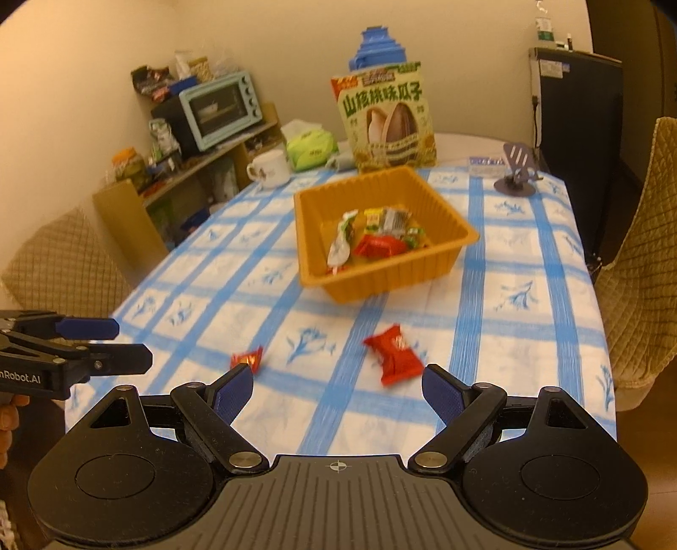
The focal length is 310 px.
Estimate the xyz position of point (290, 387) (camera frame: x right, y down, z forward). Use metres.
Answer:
(-0.052, 0.101, 0.326)

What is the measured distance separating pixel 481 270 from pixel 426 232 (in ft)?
0.38

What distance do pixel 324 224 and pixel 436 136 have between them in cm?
55.0

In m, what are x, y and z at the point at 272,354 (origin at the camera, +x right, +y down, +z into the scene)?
(-0.078, 0.073, 0.367)

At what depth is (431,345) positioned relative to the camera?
0.33m

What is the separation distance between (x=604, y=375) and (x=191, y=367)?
492 millimetres

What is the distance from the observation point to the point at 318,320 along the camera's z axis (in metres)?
0.39

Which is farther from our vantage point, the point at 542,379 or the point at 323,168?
the point at 323,168

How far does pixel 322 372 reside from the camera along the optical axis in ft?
1.09

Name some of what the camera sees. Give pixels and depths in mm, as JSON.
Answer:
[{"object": "larger packet", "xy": [393, 353], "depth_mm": 302}]

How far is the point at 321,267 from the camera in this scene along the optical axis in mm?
430

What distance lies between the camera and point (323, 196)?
1.790 feet

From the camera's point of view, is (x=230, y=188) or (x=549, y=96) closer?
(x=549, y=96)

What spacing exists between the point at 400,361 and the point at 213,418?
24.8cm

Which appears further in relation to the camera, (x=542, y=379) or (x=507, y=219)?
(x=507, y=219)

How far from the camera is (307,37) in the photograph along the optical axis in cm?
109.0

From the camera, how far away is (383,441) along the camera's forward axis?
0.853ft

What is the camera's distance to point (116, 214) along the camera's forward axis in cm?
100.2
